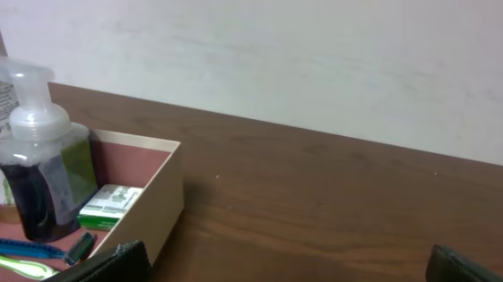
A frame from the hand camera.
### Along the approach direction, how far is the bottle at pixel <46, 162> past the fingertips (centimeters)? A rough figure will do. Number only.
15

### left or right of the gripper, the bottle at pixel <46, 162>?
left

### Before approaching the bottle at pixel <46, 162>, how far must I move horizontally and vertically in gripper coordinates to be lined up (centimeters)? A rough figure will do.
left: 21 / down: 4

